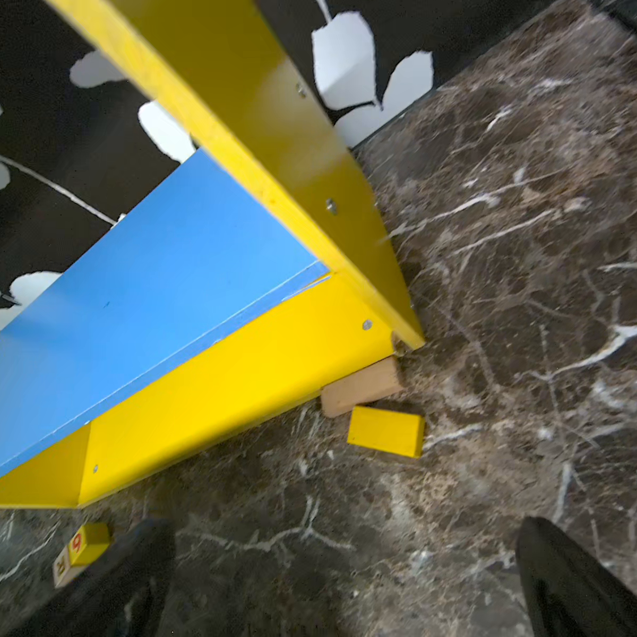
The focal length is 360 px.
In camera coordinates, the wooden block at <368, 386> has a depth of 30.4 cm.
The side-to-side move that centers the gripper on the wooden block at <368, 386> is 2.2 cm to the right.
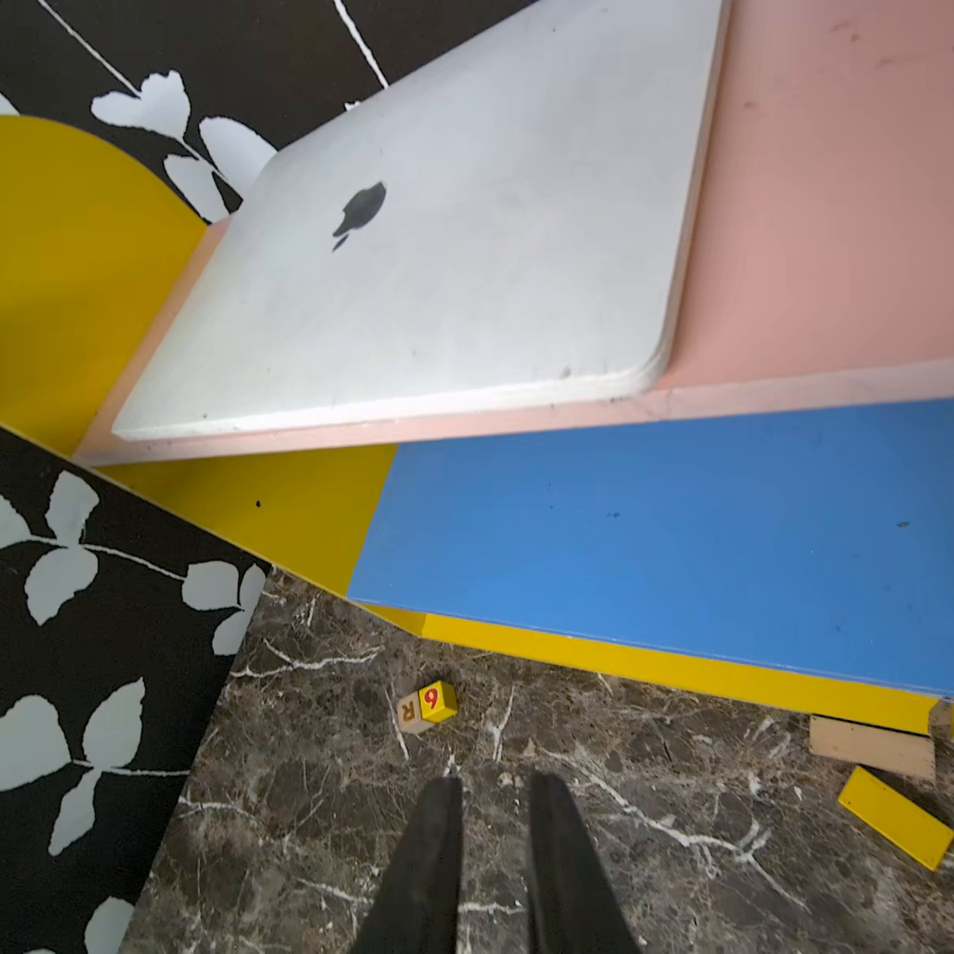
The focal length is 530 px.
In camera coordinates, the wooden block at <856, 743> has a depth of 39.7 cm.
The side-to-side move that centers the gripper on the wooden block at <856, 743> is 27.4 cm to the right.
